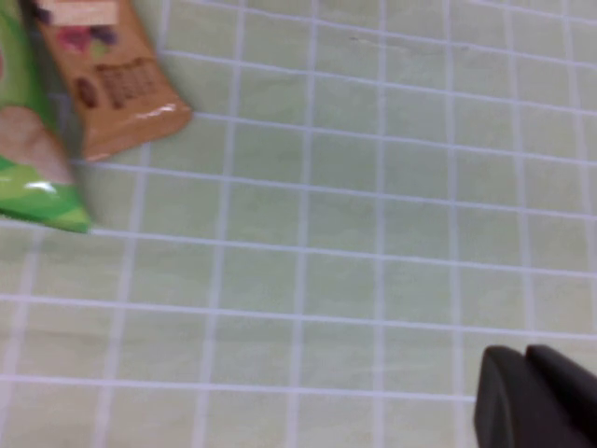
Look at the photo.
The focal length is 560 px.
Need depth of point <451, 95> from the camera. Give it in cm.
Approx. 38.6 centimetres
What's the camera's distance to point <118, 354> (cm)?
Approx. 29.3 centimetres
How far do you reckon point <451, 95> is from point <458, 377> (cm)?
Approx. 18.7 centimetres
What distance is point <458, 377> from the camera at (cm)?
Approx. 32.9 centimetres
